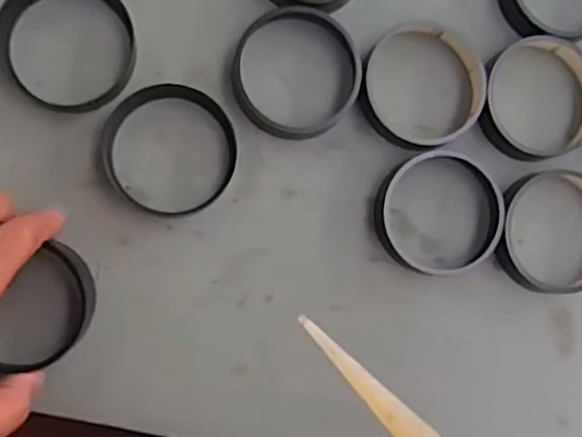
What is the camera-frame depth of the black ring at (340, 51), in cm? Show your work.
Edges: (295, 7), (295, 140)
Physical size across the view: about 7.4 cm
Size in pixels = 140 - 7 = 133 px
Focal length: about 650 px
Distance from the camera = focal length * physical size / size in pixels = 650 * 7.4 / 133 = 36.2 cm
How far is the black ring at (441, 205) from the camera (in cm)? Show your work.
Edges: (372, 212), (505, 212)
Physical size across the view: about 7.4 cm
Size in pixels = 505 - 372 = 133 px
Distance from the camera = focal length * physical size / size in pixels = 650 * 7.4 / 133 = 36.2 cm
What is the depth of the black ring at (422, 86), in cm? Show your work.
Edges: (422, 23), (422, 150)
Physical size across the view: about 7.2 cm
Size in pixels = 150 - 23 = 127 px
Distance from the camera = focal length * physical size / size in pixels = 650 * 7.2 / 127 = 36.9 cm
